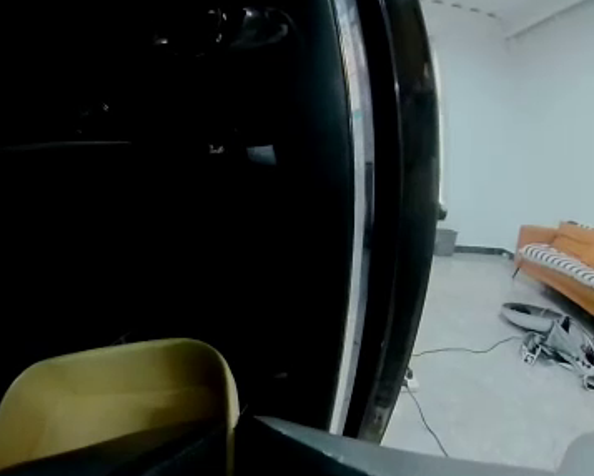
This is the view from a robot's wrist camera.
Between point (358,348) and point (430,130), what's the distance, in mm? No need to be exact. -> 192 mm.
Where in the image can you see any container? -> (110,401)
